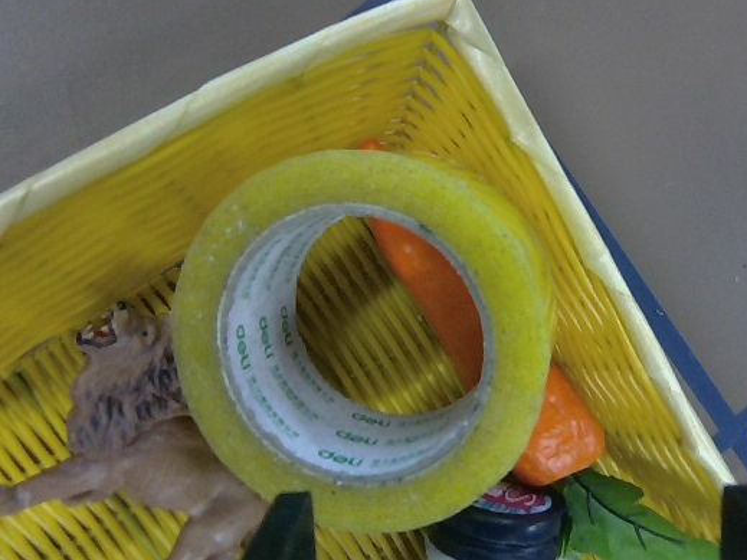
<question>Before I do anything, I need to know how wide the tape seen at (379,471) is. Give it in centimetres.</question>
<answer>10.6 centimetres</answer>
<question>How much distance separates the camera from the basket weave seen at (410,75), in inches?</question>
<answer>8.6 inches</answer>
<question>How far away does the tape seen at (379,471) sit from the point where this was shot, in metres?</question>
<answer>0.193 metres</answer>
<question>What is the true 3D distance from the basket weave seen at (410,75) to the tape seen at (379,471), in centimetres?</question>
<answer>12.4 centimetres</answer>
